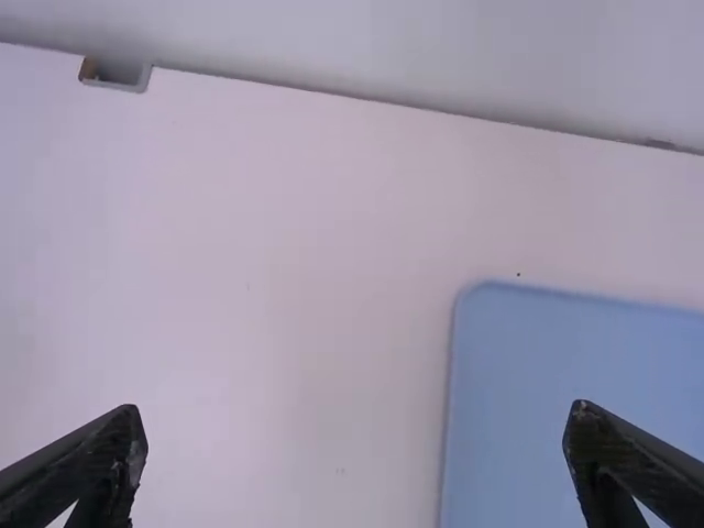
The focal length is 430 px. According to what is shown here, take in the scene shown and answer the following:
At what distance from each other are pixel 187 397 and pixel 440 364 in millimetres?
213

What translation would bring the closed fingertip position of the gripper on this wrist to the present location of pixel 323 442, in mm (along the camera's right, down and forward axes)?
(-25, 106, 255)

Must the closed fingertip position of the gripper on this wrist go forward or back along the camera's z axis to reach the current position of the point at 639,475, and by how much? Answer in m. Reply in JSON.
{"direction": "back", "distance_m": 0.024}

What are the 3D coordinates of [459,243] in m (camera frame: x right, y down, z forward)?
(0.099, -0.024, 0.405)

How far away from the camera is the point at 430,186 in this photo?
0.42 meters

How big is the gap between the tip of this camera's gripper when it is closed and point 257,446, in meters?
0.28

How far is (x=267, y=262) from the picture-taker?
0.38m

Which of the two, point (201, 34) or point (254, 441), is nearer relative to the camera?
point (254, 441)

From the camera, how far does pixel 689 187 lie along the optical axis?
446 millimetres

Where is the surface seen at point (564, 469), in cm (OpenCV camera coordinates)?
(17.8, 16.9, 36.0)

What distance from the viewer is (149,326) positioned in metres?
0.36

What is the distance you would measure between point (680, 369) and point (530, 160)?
0.786ft

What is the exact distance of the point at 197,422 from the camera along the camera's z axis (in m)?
0.34

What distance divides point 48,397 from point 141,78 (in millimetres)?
300

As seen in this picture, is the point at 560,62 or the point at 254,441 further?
the point at 560,62

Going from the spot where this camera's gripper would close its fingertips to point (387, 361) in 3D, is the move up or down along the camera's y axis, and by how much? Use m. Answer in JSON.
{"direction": "down", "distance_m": 0.044}

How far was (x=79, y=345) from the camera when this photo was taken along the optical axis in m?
0.35

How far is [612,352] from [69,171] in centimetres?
51.9

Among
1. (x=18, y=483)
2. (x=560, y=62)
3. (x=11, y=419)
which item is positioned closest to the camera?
(x=18, y=483)

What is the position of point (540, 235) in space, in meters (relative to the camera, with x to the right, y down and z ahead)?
(0.181, -0.032, 0.416)

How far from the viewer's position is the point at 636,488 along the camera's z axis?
7.1 cm

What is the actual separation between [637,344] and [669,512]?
0.39 m

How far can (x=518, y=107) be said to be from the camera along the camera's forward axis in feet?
1.48

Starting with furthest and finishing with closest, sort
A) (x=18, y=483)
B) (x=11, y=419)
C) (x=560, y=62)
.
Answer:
(x=560, y=62) > (x=11, y=419) > (x=18, y=483)

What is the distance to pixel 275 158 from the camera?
40.9 centimetres

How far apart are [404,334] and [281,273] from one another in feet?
0.40

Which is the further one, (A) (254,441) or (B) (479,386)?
(B) (479,386)
